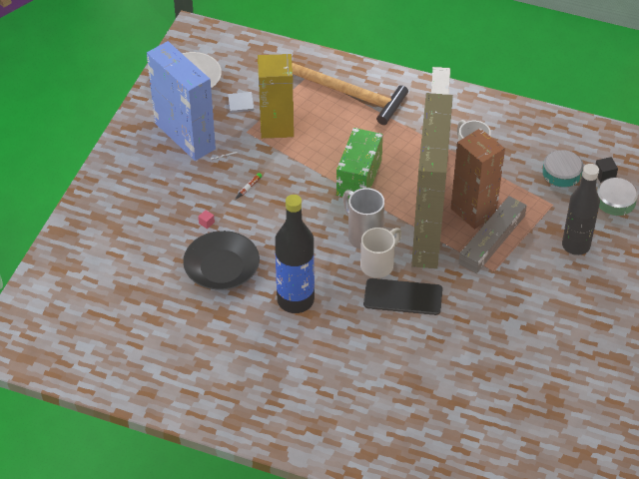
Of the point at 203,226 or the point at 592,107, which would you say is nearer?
the point at 203,226

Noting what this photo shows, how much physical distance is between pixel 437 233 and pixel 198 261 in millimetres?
499

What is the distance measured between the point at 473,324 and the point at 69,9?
2.41 meters

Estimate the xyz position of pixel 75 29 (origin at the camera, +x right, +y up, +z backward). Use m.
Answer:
(-0.783, 0.674, -4.945)

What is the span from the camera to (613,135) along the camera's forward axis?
3.42 m

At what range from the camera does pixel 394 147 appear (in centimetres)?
339.6

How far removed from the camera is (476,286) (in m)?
3.15

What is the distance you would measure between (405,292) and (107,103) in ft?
6.17

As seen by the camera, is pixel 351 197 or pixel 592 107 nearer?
pixel 351 197

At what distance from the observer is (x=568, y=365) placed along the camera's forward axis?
118.85 inches

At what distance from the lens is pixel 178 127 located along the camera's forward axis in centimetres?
334.9

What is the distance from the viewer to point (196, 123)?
329.0 centimetres

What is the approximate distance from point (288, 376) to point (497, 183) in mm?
603

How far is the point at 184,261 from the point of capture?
315.6 cm

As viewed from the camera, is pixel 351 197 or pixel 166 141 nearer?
pixel 351 197

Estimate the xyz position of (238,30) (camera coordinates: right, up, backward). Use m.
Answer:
(-0.192, 0.494, -3.641)

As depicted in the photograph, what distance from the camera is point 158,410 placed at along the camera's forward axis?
2.95 metres
